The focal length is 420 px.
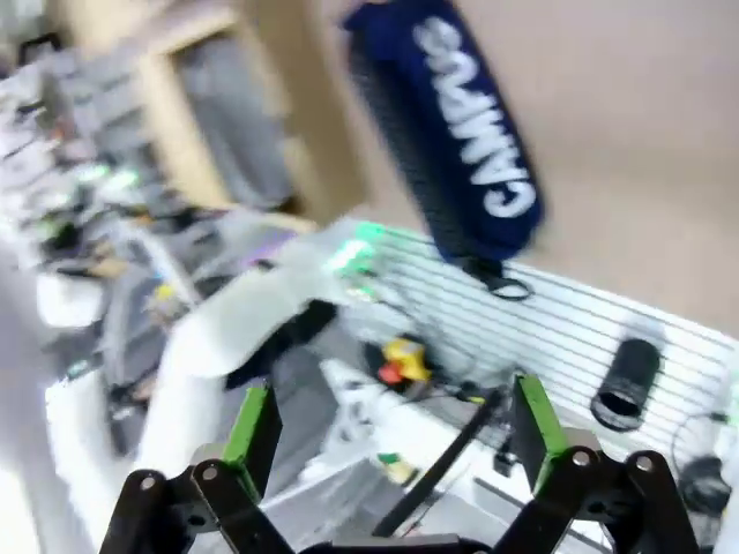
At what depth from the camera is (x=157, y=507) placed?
8.5 centimetres

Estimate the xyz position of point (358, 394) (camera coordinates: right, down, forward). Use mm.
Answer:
(-27, 266, 1011)

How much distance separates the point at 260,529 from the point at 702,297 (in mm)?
334

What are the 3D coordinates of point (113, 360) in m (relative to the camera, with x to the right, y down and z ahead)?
(-0.494, 0.144, 0.701)

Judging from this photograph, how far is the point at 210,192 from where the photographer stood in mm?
554

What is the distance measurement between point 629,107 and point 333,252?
1.908 ft

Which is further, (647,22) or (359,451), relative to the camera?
(359,451)

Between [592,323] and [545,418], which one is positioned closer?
[545,418]

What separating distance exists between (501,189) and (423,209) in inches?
2.48

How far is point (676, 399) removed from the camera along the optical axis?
0.472 m

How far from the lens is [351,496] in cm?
280.6

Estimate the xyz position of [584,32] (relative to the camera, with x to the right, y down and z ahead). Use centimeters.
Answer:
(13.6, -15.9, 20.7)

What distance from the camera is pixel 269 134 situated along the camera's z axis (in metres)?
0.444

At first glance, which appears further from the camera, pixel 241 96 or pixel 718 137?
pixel 241 96

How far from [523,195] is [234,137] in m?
0.303

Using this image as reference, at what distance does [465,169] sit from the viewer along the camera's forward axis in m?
0.293

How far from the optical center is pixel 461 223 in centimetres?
29.3

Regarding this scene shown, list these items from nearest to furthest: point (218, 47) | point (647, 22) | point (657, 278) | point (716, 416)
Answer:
point (647, 22) → point (657, 278) → point (218, 47) → point (716, 416)

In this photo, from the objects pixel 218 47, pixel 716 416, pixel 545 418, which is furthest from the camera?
pixel 716 416

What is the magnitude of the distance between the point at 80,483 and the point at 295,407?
10.410 feet

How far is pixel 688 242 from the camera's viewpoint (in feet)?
0.792

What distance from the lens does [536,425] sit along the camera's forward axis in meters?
0.109

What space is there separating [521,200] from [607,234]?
0.248ft
